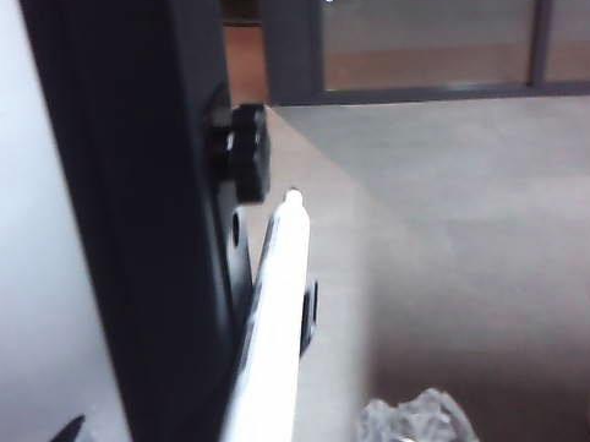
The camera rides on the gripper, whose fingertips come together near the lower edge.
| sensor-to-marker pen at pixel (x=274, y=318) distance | 143 mm. |
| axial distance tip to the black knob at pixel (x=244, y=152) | 44 mm. |
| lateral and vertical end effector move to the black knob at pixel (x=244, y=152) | 1 mm right, 30 mm up. |
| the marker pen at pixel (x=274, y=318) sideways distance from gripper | 7 mm right. |
